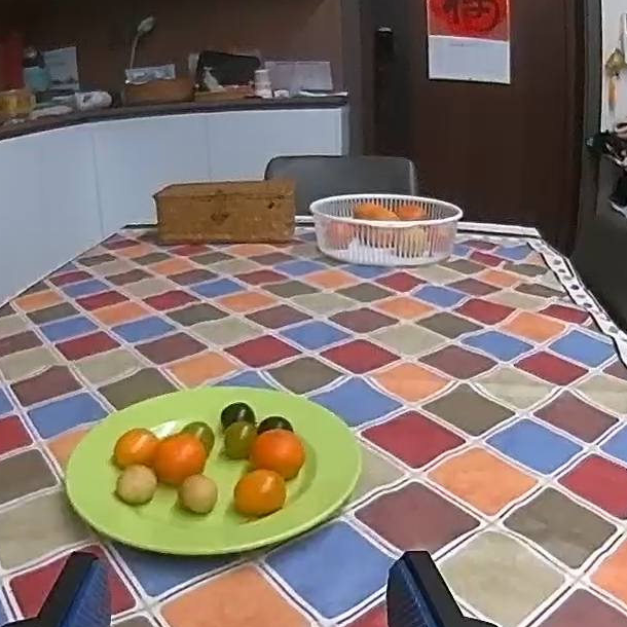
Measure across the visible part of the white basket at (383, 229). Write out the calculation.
Physical span: about 23.8 cm
Edges: (314, 232), (459, 226)
Span in the image = sqrt((459 - 314)^2 + (232 - 226)^2) = 145 px
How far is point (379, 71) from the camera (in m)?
2.239
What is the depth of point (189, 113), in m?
2.032
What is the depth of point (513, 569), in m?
0.368
